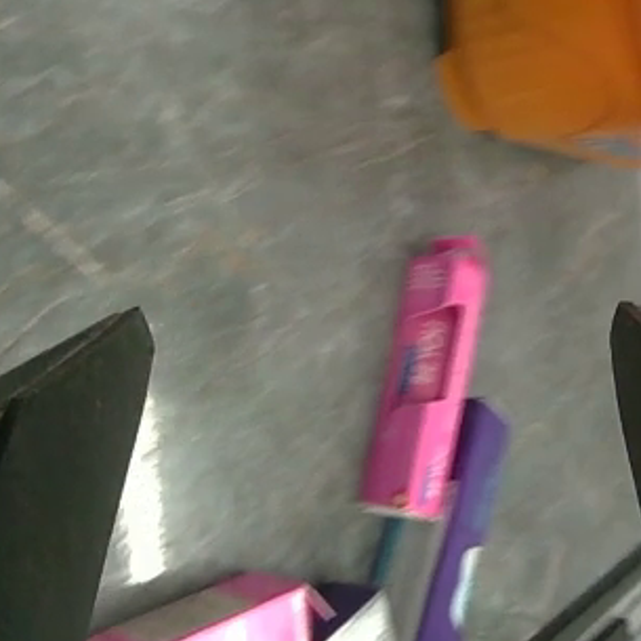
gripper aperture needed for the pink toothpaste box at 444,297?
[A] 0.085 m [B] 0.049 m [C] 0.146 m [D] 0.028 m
[B]
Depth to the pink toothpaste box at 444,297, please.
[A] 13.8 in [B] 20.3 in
[B]
